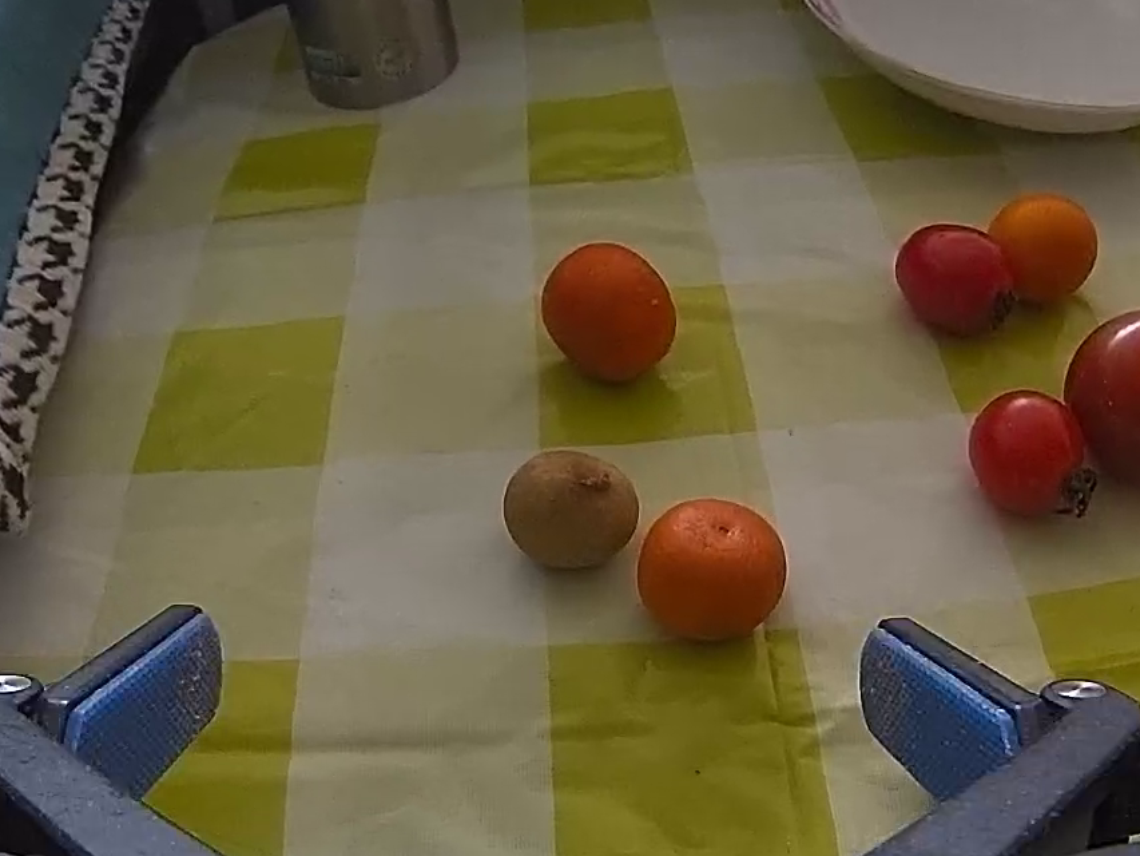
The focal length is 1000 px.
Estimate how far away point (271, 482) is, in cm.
25.2
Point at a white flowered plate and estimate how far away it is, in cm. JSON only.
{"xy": [1016, 11], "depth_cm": 36.6}
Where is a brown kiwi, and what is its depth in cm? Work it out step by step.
Position in the image: (572, 510)
Edges: (501, 511), (639, 511)
Size in the image = 639 - 501 = 138 px
Real size ≈ 3.0 cm
Distance from the camera = focal length * real size / size in the image = 1000 * 3.0 / 138 = 21.7 cm
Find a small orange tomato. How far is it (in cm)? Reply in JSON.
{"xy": [1043, 249], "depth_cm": 25.7}
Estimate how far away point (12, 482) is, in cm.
22.8
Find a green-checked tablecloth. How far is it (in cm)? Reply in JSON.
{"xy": [418, 242], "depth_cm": 31.5}
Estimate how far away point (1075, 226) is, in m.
0.256
